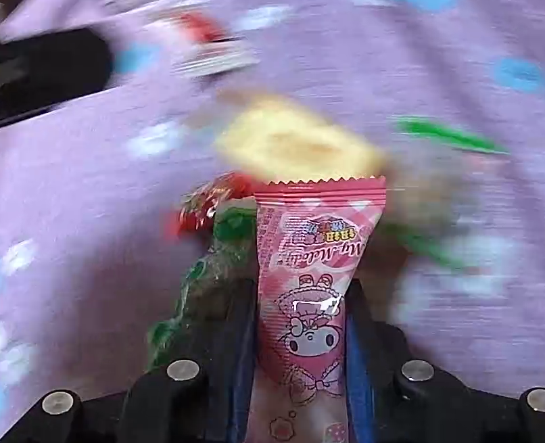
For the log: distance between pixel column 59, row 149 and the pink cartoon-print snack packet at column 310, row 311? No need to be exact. About 18 centimeters.
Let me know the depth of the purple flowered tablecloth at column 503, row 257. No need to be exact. About 12 centimeters.
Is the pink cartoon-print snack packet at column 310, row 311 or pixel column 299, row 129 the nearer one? The pink cartoon-print snack packet at column 310, row 311.
